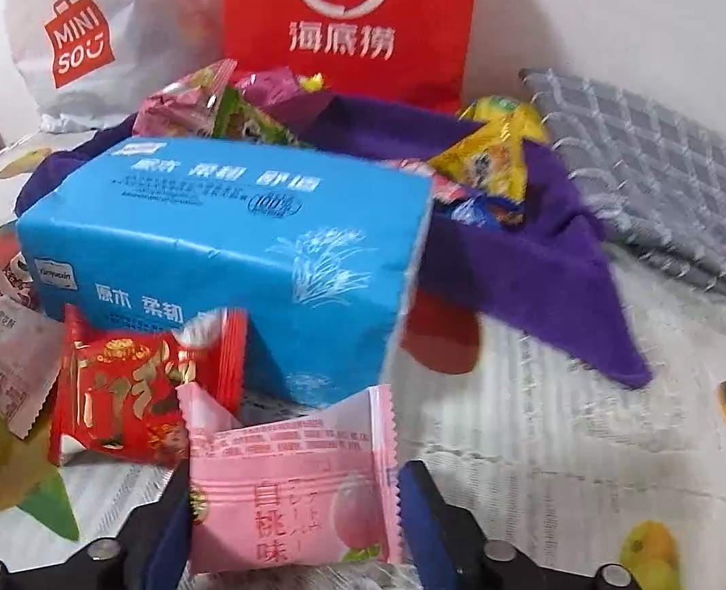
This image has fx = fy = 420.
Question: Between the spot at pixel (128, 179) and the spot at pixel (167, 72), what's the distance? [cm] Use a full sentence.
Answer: From the spot at pixel (128, 179) to the spot at pixel (167, 72) it is 29.7 centimetres.

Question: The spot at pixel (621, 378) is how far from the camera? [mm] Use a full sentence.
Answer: The depth of the spot at pixel (621, 378) is 172 millimetres.

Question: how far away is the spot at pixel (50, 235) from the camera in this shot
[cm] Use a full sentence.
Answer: The distance from the camera to the spot at pixel (50, 235) is 12.3 centimetres.

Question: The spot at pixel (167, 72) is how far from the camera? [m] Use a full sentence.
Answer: In this image, the depth of the spot at pixel (167, 72) is roughly 0.348 metres.

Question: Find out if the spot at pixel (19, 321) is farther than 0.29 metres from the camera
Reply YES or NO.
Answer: NO

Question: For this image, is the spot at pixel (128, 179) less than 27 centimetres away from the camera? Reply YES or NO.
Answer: YES

